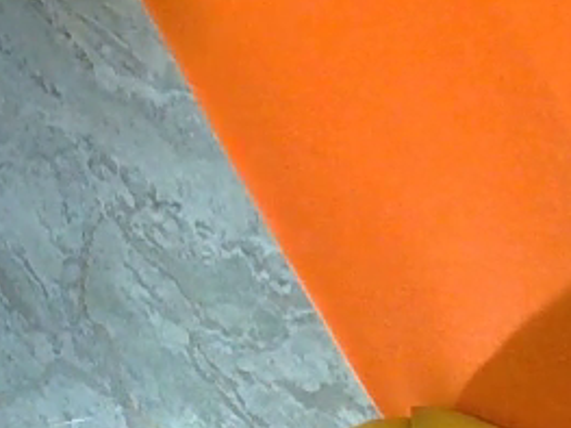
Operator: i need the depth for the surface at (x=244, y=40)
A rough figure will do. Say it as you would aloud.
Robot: four inches
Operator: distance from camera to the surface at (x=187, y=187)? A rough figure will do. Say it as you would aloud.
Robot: five inches
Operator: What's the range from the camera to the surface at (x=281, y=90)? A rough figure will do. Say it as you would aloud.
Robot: four inches
